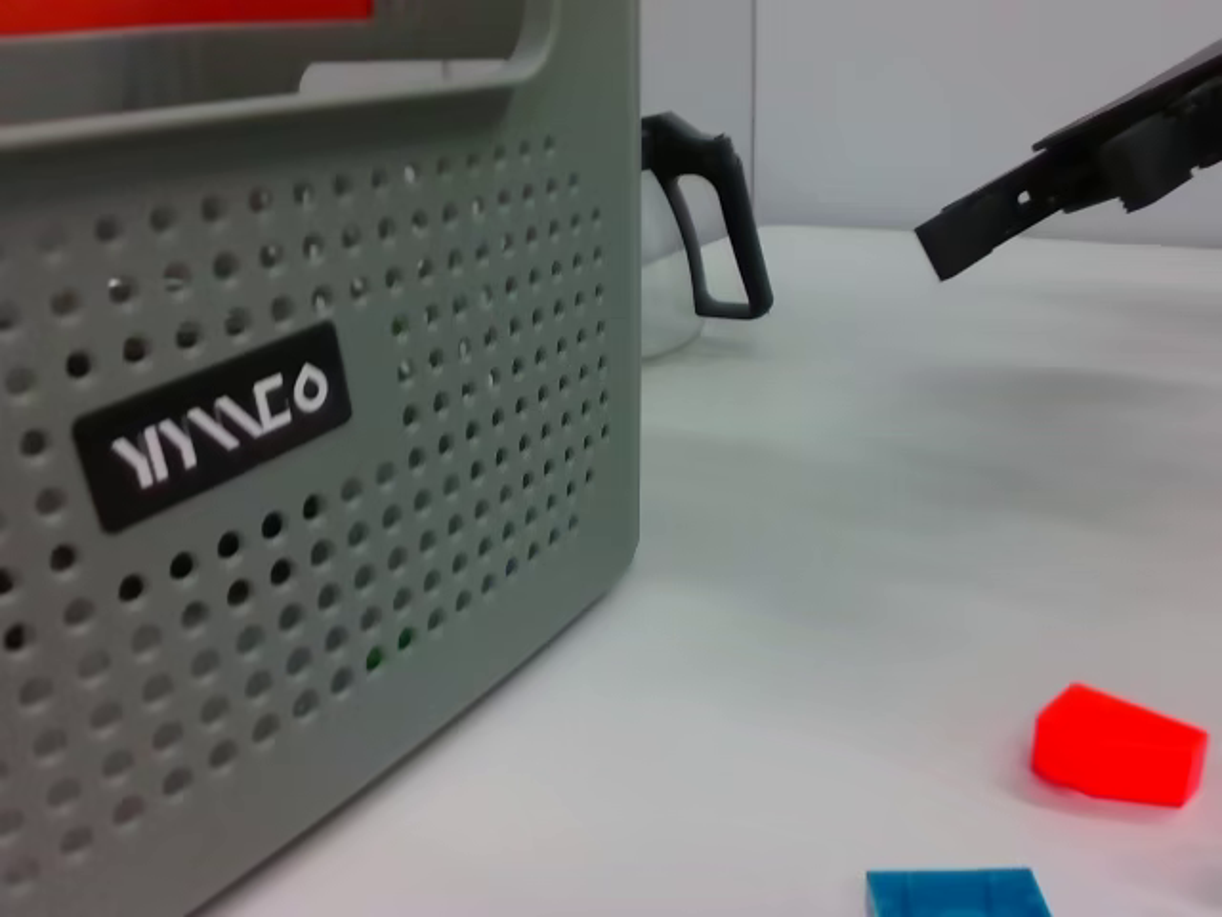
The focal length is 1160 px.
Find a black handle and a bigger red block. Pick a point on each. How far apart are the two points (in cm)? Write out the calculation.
Black handle: at (676, 151), depth ~ 56.8 cm
Bigger red block: at (1104, 746), depth ~ 26.5 cm
Difference across the image ~ 22.9 cm
Depth difference = 56.8 - 26.5 = 30.3 cm
Straight-line distance = sqrt(difference across the image**2 + depth difference**2) = sqrt(22.9**2 + 30.3**2) = 38.0 cm
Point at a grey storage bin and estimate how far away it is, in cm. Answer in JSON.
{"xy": [319, 339], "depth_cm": 23.0}
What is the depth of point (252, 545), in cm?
22.5
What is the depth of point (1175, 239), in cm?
80.7
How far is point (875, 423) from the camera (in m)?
0.503
